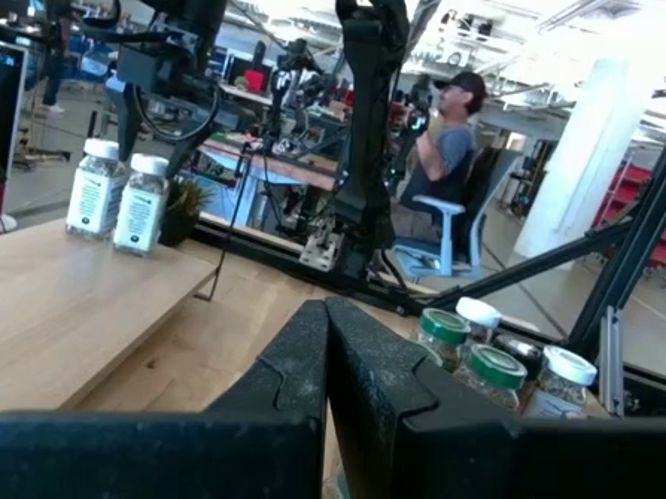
The white-lidded jar near (568, 373) lies roughly 16.0 inches from the fingertips.
